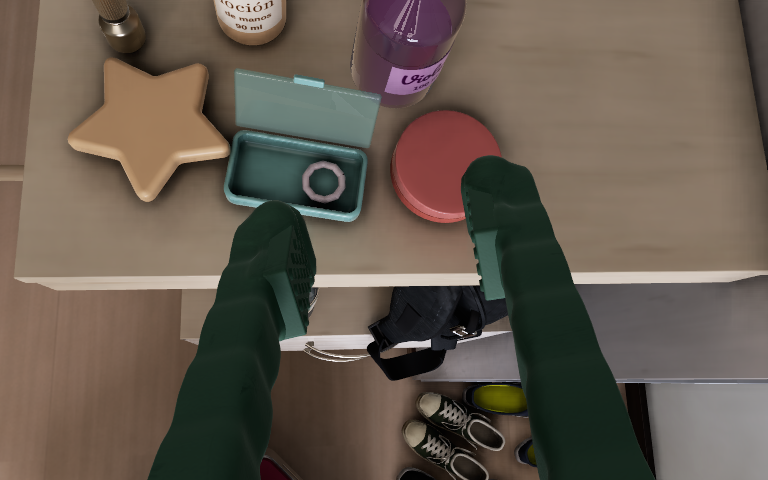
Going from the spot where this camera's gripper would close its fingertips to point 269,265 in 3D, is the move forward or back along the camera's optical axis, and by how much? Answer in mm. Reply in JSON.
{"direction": "back", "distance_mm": 31}

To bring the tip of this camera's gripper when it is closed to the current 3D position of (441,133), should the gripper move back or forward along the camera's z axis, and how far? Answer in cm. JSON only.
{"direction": "forward", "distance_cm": 19.3}

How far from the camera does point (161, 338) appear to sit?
1.600m

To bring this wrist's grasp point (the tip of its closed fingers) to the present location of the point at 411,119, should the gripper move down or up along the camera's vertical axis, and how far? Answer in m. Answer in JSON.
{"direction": "up", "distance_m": 0.071}

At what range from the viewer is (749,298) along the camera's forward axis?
437mm

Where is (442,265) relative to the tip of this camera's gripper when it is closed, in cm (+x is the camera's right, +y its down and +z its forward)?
(3.4, 2.0, 19.8)

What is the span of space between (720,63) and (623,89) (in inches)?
3.05

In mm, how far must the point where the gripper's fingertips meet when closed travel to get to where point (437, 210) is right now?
185

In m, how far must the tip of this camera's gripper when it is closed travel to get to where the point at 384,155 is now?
0.213

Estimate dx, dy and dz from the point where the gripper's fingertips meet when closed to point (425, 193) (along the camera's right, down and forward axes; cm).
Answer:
(2.3, -2.2, 18.3)

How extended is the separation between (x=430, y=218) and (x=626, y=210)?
0.424ft

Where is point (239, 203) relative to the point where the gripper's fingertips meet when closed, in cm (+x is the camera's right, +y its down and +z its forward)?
(-8.3, -1.6, 18.2)

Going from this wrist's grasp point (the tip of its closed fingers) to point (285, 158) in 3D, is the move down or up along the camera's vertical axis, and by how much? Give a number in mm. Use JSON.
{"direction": "up", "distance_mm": 44}

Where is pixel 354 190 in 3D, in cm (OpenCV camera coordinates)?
(-1.7, -2.9, 37.0)

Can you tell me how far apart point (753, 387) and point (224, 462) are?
4.782 feet

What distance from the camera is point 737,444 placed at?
1.334m

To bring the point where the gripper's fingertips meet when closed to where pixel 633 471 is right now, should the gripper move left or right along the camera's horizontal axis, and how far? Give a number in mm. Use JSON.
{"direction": "right", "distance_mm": 28}

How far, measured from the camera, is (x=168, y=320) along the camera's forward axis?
1.612 meters

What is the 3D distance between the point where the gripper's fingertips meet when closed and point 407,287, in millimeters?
416

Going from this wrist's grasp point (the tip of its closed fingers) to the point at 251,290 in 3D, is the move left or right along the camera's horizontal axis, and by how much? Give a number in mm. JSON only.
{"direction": "left", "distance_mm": 30}
